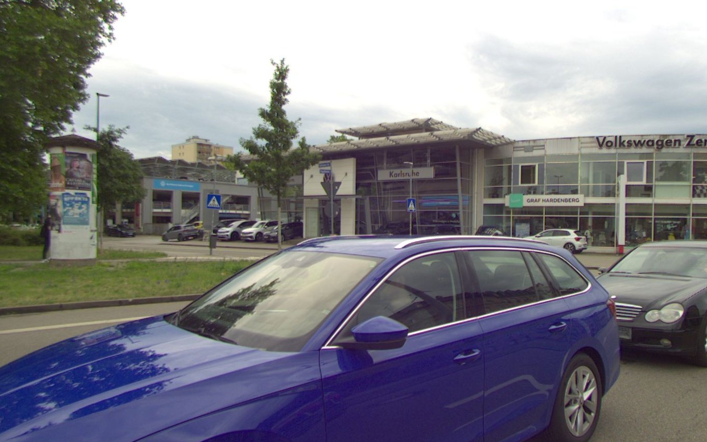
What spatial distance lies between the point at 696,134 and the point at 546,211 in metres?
9.84

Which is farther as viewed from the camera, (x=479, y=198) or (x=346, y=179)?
(x=346, y=179)

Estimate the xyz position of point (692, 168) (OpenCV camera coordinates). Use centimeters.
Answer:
(2156, -320, 3196)

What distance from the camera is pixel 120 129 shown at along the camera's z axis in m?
24.5

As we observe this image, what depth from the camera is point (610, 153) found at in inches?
1314

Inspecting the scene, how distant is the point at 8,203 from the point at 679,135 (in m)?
36.5

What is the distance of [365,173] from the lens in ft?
138

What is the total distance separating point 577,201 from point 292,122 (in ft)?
75.1

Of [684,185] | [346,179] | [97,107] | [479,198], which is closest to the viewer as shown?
[97,107]

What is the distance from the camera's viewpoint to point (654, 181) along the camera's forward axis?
1241 inches

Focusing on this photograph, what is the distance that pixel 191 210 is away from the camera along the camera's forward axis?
73320mm

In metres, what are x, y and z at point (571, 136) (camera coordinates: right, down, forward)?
(14.36, -5.35, 33.26)

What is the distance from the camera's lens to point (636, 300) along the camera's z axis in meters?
5.78

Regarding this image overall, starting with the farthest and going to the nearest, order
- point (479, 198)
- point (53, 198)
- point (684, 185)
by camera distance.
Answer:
1. point (479, 198)
2. point (684, 185)
3. point (53, 198)

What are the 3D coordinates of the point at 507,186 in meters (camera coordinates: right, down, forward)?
(11.81, -2.48, 38.58)

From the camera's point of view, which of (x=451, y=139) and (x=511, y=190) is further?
(x=511, y=190)

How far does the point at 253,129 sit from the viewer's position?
1713 cm

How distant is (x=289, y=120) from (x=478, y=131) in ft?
58.3

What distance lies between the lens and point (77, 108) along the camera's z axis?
27068 millimetres

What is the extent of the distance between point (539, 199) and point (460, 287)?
31.9 metres

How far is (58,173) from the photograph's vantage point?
16881mm

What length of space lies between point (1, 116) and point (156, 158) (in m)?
51.2

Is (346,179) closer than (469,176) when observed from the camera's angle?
No
